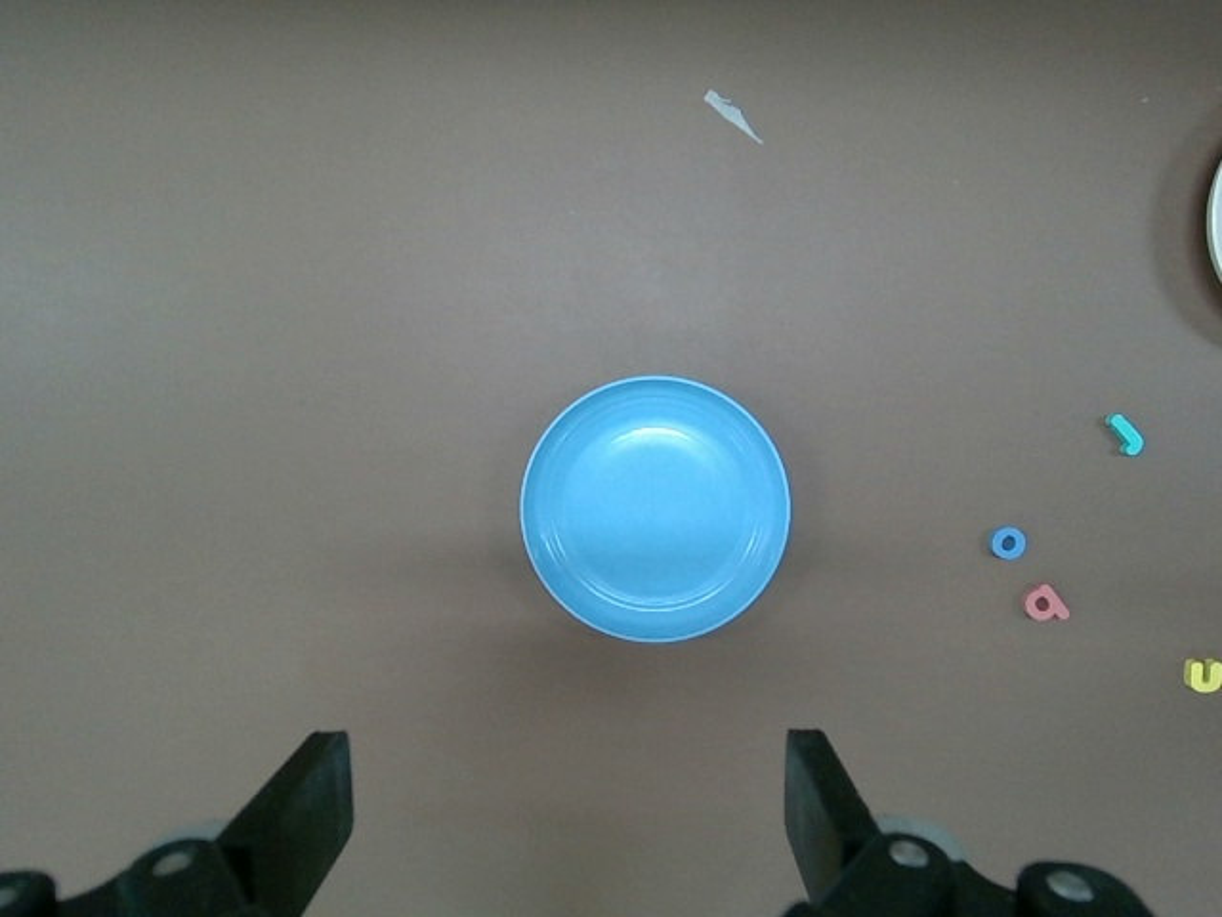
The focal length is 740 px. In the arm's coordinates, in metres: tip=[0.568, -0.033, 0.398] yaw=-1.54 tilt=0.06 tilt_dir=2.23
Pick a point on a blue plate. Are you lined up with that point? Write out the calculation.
Blue plate: pixel (655, 488)
Where the gripper would land: (629, 484)
Error right in the image ≈ 0.019 m
Error up in the image ≈ -0.004 m
Image right, in the arm's axes = (cos(yaw), sin(yaw)) = (cos(-1.54), sin(-1.54)) = (0.031, -1.000)
Image up, in the arm's axes = (-sin(yaw), cos(yaw)) = (1.000, 0.031)
Move = error right * image right + error up * image up = 0.019 * (0.031, -1.000) + (-0.004) * (1.000, 0.031) = (-0.003, -0.019) m
Goal = tip + move = (0.568, -0.033) + (-0.003, -0.019) = (0.565, -0.052) m
Length of the move = sqrt((-0.003)^2 + (-0.019)^2) = 0.019 m
Lined up (within 0.02 m)? 0.019 < 0.02, so yes
